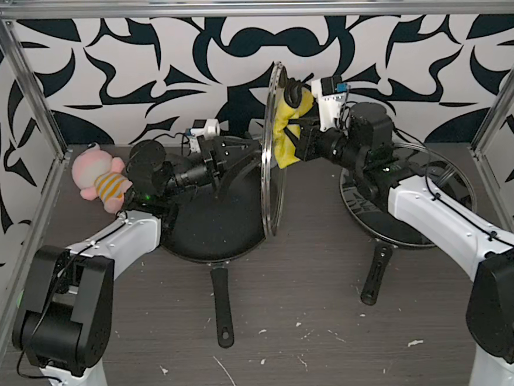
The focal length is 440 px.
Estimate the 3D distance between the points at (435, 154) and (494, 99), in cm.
24.3
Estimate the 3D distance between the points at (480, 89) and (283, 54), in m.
0.527
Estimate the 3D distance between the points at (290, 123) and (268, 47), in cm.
32.0
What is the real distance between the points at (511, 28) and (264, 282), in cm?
80.6
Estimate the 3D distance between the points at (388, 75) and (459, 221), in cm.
63.7
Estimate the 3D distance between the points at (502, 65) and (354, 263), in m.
0.609
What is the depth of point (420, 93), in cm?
115.4
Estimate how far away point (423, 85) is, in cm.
113.7
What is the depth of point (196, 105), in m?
1.170
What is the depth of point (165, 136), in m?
0.704
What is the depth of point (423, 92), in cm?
115.7
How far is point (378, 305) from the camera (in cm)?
81.5
